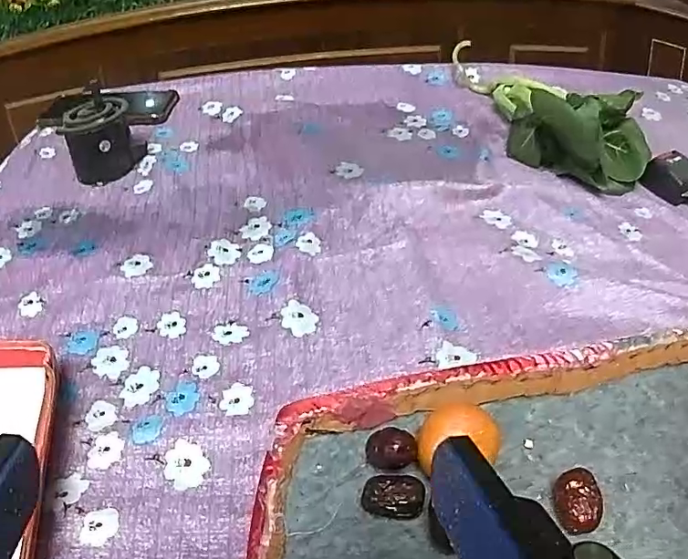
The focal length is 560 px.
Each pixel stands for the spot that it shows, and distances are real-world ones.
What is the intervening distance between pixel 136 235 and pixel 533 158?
1.081 ft

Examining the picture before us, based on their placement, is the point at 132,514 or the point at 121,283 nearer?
the point at 132,514

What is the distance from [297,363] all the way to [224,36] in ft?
3.503

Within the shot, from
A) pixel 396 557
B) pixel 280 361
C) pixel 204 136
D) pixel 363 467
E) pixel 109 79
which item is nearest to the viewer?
pixel 396 557

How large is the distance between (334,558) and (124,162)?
1.271 feet

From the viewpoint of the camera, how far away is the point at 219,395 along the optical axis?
11.14 inches

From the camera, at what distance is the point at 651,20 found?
1205mm

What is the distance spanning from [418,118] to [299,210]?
196 millimetres

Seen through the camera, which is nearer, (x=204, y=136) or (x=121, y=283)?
(x=121, y=283)

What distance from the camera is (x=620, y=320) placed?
309 mm

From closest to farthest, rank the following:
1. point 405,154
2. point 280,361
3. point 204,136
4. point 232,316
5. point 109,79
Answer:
point 280,361 < point 232,316 < point 405,154 < point 204,136 < point 109,79

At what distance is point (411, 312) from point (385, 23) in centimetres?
106.2

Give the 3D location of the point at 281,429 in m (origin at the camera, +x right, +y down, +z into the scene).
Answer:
(-0.028, 0.070, 0.256)

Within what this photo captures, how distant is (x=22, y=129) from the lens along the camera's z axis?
3.953 feet

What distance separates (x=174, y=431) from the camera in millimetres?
261

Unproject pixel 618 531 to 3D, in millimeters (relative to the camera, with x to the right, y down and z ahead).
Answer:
(127, 108, 212)

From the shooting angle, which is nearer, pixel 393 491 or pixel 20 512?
pixel 20 512

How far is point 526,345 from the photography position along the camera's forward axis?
30.2 cm

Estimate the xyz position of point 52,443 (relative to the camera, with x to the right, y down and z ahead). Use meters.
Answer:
(-0.148, 0.086, 0.253)

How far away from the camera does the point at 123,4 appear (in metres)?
1.122

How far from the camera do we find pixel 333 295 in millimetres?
340

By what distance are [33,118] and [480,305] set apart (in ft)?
4.180

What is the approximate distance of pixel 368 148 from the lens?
0.491 meters
